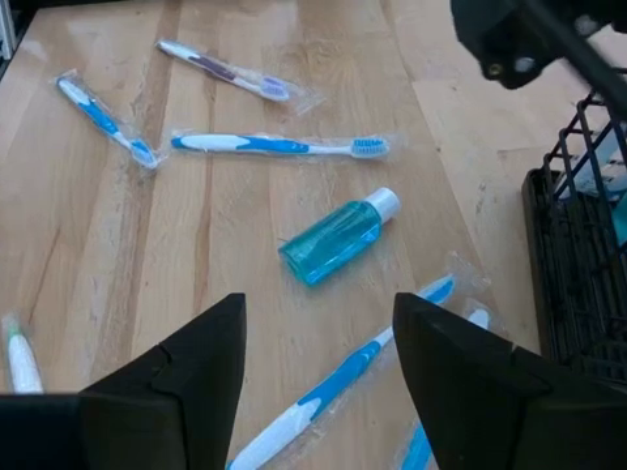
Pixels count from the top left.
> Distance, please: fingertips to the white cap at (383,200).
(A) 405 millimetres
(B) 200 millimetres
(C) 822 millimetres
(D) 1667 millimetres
(B) 200 millimetres
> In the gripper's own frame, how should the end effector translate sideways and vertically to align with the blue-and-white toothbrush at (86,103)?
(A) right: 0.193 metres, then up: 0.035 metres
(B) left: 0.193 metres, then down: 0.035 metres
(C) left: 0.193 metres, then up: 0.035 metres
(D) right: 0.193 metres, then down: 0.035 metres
(C) left: 0.193 metres, then up: 0.035 metres
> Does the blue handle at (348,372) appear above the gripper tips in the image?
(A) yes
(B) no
(B) no
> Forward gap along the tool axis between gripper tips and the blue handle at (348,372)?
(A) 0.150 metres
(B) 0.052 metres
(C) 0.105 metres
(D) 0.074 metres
(C) 0.105 metres
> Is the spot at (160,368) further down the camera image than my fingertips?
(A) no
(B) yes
(B) yes
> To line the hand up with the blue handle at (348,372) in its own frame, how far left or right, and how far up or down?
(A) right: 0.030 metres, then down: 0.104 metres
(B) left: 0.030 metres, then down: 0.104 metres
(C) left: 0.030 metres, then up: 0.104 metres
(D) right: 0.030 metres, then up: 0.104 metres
(A) right: 0.030 metres, then down: 0.104 metres
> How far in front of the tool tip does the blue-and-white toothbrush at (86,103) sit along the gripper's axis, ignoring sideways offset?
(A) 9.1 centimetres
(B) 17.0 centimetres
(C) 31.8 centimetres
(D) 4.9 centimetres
(C) 31.8 centimetres
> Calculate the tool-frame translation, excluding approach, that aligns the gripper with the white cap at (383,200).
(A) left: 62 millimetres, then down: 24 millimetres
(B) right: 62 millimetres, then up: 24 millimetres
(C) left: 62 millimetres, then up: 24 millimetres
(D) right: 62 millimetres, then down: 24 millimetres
(D) right: 62 millimetres, then down: 24 millimetres
